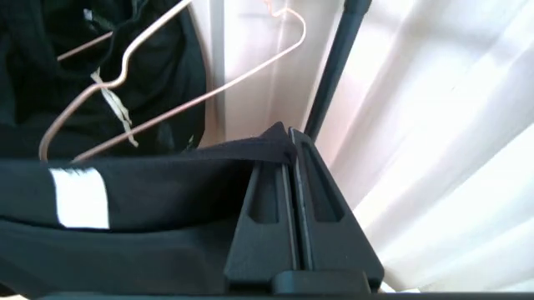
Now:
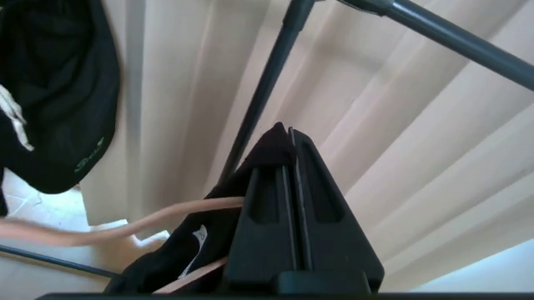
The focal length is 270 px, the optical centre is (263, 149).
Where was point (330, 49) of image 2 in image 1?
[423, 29]
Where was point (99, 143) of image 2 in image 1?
[190, 140]
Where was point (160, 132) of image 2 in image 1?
[244, 129]
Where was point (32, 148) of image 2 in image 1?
[137, 144]
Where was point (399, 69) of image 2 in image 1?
[526, 42]
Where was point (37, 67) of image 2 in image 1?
[140, 76]
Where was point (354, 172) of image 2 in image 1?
[458, 173]
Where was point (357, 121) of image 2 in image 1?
[462, 112]
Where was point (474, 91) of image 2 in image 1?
out of view
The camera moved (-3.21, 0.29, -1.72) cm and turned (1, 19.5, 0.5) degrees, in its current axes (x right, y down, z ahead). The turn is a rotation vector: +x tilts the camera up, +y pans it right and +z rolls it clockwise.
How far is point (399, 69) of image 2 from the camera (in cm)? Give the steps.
Match in image 1: (526, 42)
Lens distortion: too large to triangulate
Estimated depth ≈ 56.6 cm
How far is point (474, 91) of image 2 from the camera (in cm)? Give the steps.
Match in image 1: out of view, so can't triangulate
Estimated depth ≈ 59.0 cm
